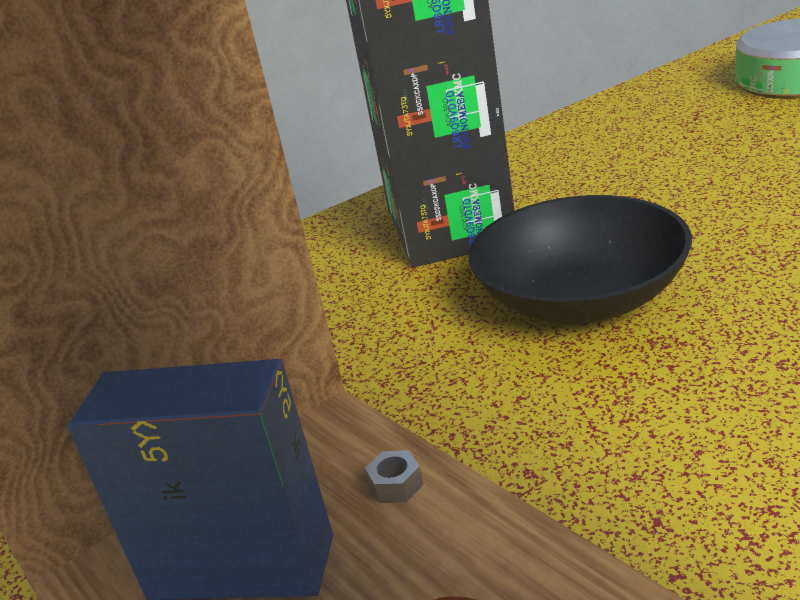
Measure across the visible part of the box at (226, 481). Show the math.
True span ≈ 7.4 cm
Opposite edges: (97, 492), (315, 475)
Span in pixels = √((315 - 97)² + (492 - 475)²) = 219 px
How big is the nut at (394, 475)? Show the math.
True span ≈ 2.2 cm
Opposite edges: (388, 451), (401, 502)
Span in pixels = √((401 - 388)² + (502 - 451)²) = 53 px
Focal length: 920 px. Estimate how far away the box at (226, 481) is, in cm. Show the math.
Depth = focal length · true span / span in pixels = 920 · 7.4 / 219 = 31.1 cm
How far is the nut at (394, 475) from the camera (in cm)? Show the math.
Depth = focal length · true span / span in pixels = 920 · 2.2 / 53 = 38.2 cm
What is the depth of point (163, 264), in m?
0.354
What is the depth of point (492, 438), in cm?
39.9
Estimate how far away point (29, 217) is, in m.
0.316
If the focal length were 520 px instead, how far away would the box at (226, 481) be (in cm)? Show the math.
Depth = focal length · true span / span in pixels = 520 · 7.4 / 219 = 17.6 cm
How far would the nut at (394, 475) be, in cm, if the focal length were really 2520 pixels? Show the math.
Depth = focal length · true span / span in pixels = 2520 · 2.2 / 53 = 104.6 cm
